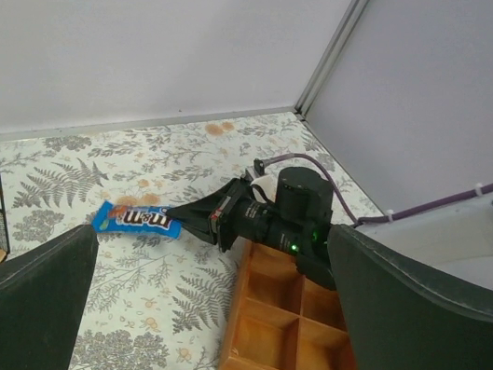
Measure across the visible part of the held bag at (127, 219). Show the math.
Real size ≈ 13.6 cm
Edge pixels: (95, 216), (181, 224)
Size in the image = sqrt((181 - 95)^2 + (224 - 216)^2) = 86 px
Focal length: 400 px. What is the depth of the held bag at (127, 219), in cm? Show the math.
Depth = focal length * real size / size in the image = 400 * 13.6 / 86 = 63.3 cm
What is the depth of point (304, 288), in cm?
59.0
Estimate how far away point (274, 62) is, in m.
0.899
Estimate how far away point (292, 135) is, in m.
0.946
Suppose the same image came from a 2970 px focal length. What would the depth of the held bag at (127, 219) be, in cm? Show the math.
Depth = focal length * real size / size in the image = 2970 * 13.6 / 86 = 469.7 cm
